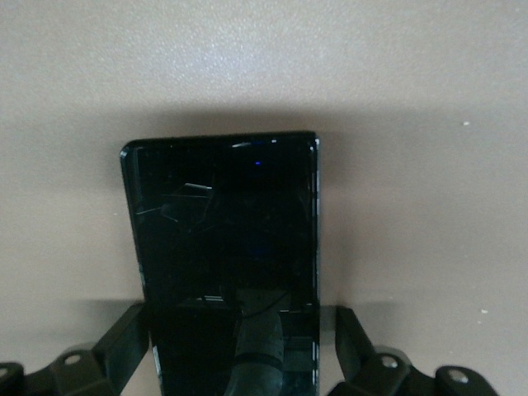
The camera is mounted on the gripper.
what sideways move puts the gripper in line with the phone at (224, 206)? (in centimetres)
0.5 cm left.
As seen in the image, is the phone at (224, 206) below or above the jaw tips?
Above.
